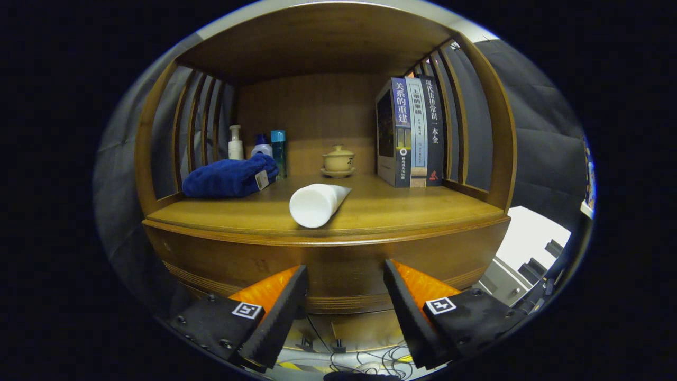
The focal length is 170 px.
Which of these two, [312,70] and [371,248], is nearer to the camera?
[371,248]

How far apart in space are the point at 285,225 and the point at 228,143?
456 mm

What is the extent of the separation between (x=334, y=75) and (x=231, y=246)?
22.01 inches

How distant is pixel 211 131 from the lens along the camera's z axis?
34.8 cm

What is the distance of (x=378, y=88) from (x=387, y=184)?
0.362 meters

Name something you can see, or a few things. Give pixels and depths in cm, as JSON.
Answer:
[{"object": "wooden countertop", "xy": [423, 209], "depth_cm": 18.9}, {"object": "white plastic tube", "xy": [317, 203], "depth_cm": 14.0}]

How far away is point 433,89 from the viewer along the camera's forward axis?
24.1 cm

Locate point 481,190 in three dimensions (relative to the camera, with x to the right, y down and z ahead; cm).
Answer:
(21.3, -1.3, 20.5)

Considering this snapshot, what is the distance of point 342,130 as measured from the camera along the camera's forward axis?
18.59 inches

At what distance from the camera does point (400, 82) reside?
0.789 ft

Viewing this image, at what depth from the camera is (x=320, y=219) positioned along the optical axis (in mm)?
143

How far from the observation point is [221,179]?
24.8 centimetres

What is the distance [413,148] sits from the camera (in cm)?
28.3

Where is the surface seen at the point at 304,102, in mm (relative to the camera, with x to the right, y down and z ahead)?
(-117, -327, 437)

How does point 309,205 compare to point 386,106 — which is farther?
point 386,106

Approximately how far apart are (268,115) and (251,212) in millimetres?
420

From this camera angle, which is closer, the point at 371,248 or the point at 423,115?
the point at 371,248

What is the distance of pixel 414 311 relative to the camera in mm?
66
